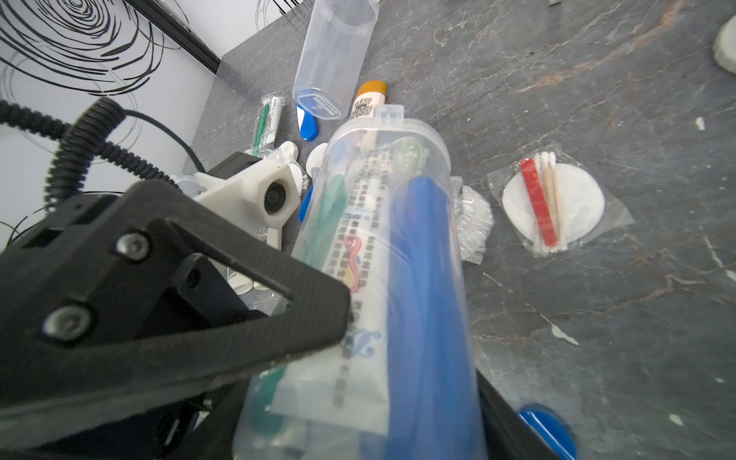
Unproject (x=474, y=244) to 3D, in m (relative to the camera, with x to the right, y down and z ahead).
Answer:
(0.088, 0.011, 0.199)

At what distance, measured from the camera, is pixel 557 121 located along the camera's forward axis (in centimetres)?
20.6

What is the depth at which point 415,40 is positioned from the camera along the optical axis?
1.036 feet

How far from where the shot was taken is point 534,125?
214 millimetres

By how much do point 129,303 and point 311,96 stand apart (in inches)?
11.36

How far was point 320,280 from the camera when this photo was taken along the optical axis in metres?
0.076

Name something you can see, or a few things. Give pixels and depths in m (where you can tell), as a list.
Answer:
- green sachet (326,210)
- toothpaste tube (358,279): 0.080 m
- blue toothbrush (426,279)
- cream bottle (370,96): 0.295 m

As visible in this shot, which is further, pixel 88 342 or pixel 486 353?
pixel 486 353

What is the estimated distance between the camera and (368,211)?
3.76 inches

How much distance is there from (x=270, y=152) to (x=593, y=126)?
35.9 cm

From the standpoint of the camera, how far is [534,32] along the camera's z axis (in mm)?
237

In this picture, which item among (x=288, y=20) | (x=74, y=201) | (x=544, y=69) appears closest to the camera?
(x=74, y=201)

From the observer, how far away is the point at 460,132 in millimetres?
248

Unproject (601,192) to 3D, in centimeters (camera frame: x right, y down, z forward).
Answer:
(16.4, -2.3, 17.4)

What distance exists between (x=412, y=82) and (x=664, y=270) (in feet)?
0.863

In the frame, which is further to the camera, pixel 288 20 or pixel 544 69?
pixel 288 20

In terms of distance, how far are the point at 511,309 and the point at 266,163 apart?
0.635ft

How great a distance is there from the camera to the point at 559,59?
0.219 m
